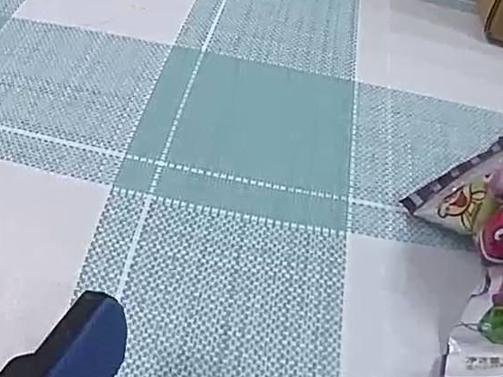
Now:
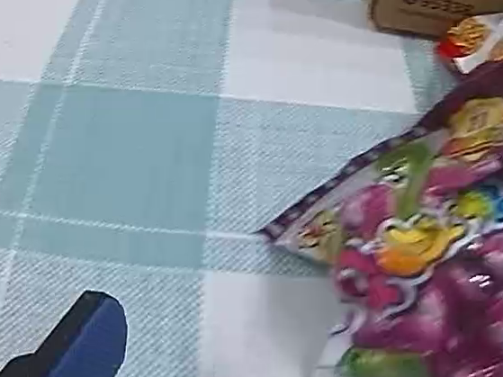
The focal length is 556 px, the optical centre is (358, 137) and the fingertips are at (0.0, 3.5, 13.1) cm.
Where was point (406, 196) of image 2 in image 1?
out of view
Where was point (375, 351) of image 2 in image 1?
out of view
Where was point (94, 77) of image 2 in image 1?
[228, 48]
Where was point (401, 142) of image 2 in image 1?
out of view
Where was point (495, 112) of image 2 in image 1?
out of view
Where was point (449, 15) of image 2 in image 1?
out of view
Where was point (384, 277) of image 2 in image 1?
out of view
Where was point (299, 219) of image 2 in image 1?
[441, 191]
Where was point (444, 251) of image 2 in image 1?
out of view
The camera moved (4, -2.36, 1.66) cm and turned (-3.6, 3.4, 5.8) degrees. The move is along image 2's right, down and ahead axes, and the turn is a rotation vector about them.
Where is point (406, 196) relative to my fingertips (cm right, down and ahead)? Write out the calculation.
Match in image 1: out of view, so can't triangulate
Depth ≈ 16.1 cm
Right of the camera = (x - centre x) * depth / focal length = (406 - 358) * 16.1 / 556 = 1.4 cm
Down from the camera = (y - centre y) * depth / focal length = (196 - 137) * 16.1 / 556 = 1.7 cm
From the fingertips = (right, down, depth) - fingertips = (1.4, 1.7, 16.1) - (0.0, 3.5, 13.1) = (1.4, -1.8, 3.0) cm
Between the fingers? no
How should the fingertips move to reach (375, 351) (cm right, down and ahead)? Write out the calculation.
Match in image 1: out of view, so can't triangulate
Depth ≈ 15.0 cm
Right of the camera ≈ 0.5 cm
Down from the camera ≈ 6.1 cm
From the fingertips = (right, down, depth) - fingertips = (0.5, 6.1, 15.0) - (0.0, 3.5, 13.1) = (0.5, 2.6, 1.9) cm
Between the fingers? no
